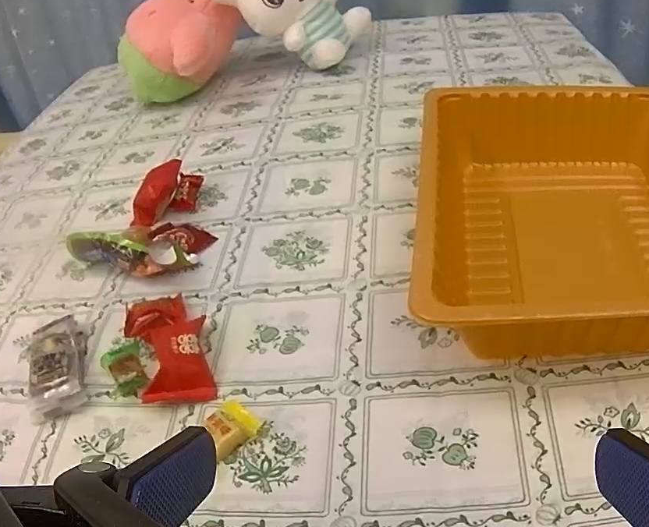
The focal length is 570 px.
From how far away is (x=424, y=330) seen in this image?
14.13 inches

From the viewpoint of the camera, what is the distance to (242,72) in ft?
2.50

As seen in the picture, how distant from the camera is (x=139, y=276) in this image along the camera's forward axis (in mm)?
445

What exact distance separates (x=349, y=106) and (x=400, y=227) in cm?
22.2

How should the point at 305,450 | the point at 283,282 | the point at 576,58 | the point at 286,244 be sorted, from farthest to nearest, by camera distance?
the point at 576,58 > the point at 286,244 > the point at 283,282 > the point at 305,450

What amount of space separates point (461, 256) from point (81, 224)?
365 millimetres

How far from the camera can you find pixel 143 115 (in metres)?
0.70

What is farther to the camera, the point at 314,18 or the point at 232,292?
the point at 314,18

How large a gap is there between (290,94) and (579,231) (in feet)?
1.27

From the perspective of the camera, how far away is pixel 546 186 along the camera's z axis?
1.483 feet

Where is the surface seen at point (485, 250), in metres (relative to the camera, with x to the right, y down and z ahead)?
(0.114, -0.010, 0.405)

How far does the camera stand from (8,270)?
50.5cm

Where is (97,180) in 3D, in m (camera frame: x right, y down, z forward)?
(-0.245, -0.090, 0.593)

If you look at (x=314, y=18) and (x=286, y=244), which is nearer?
(x=286, y=244)

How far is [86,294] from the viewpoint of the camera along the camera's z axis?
0.45 metres

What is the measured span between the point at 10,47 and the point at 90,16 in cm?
33.9

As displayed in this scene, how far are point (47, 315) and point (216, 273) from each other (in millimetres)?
150

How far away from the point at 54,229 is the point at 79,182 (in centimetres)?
7.6

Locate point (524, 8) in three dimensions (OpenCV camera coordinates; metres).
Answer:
(0.313, -0.423, 0.850)

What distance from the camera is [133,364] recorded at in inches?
14.42

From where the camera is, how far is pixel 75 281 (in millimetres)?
468

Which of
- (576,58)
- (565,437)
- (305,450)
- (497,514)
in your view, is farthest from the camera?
(576,58)
